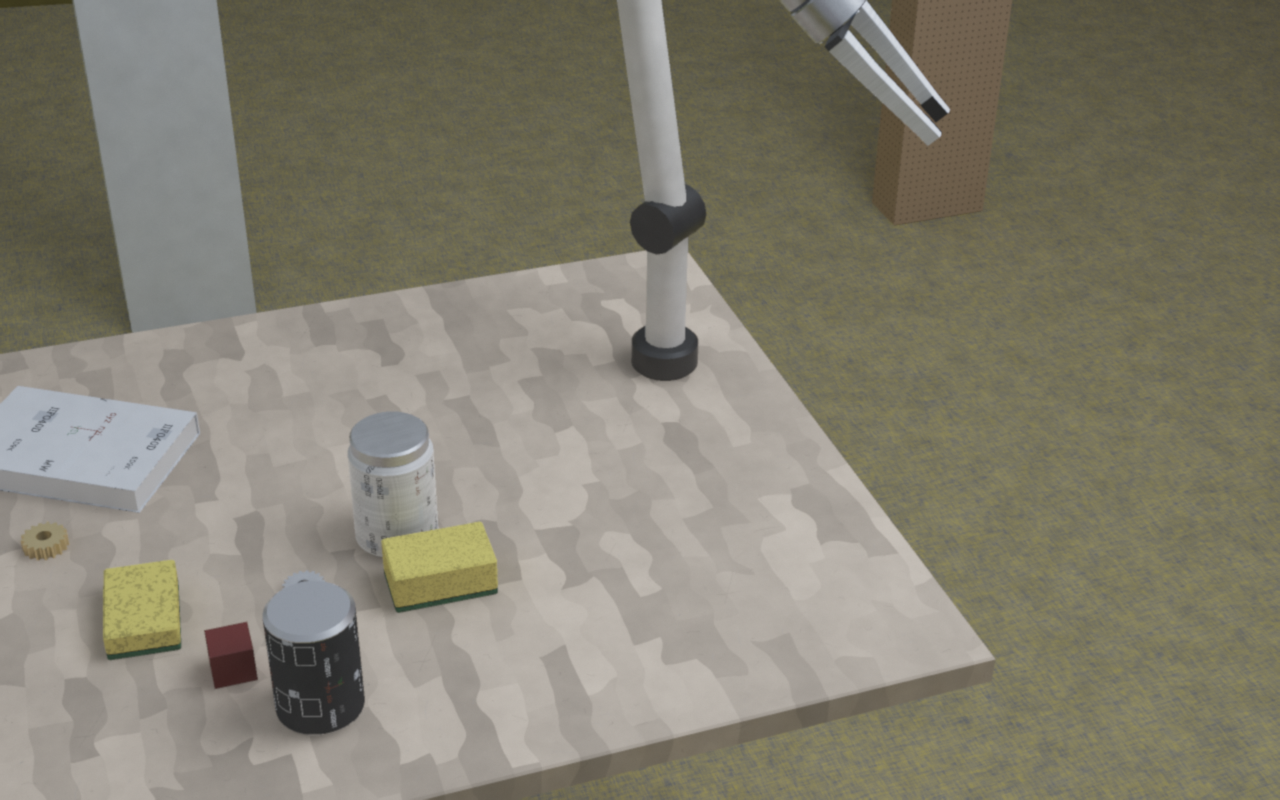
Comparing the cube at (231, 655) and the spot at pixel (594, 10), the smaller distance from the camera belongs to the cube at (231, 655).
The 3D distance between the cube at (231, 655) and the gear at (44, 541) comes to 0.27 m.
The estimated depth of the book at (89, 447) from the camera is 1.71 m.
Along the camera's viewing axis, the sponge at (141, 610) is 1.52 m out.
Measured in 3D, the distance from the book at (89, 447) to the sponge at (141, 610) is 0.26 m.
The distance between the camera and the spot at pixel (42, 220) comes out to 3.67 m.
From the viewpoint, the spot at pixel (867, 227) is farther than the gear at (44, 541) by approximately 2.08 m.
